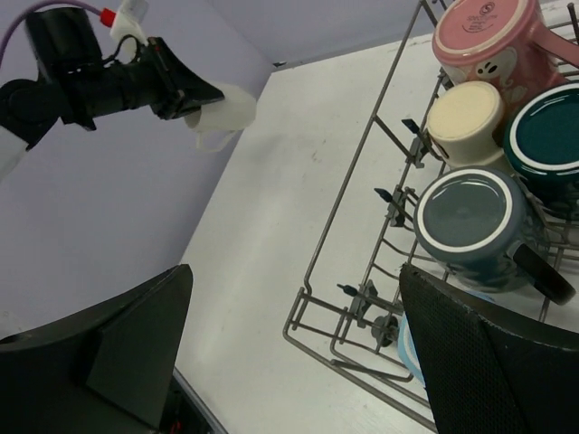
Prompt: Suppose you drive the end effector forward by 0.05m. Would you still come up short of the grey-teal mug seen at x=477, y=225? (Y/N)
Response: Y

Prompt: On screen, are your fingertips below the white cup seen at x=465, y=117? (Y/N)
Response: Y

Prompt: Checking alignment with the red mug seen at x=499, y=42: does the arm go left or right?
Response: right

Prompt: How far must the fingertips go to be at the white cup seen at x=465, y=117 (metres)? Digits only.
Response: 0.245

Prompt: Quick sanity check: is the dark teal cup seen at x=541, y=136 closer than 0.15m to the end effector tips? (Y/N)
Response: N

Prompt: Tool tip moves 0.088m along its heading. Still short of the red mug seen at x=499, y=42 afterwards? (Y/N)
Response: Y

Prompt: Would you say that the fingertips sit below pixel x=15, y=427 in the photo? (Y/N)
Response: N

